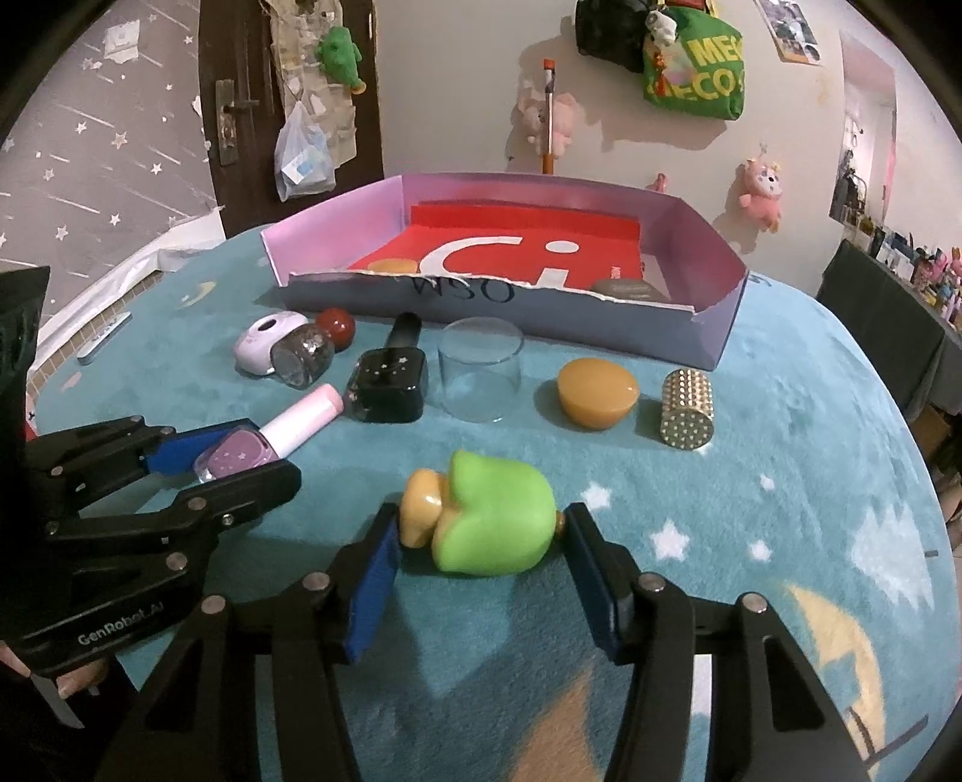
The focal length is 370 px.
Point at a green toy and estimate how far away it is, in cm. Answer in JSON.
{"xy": [489, 514], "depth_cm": 9.9}
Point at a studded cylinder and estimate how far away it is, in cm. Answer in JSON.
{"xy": [686, 405], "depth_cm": 13.7}
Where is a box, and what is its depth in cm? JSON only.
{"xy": [312, 248], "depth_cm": 26.1}
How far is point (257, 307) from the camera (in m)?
0.27
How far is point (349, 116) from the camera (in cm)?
87.2
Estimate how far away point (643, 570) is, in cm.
11.1
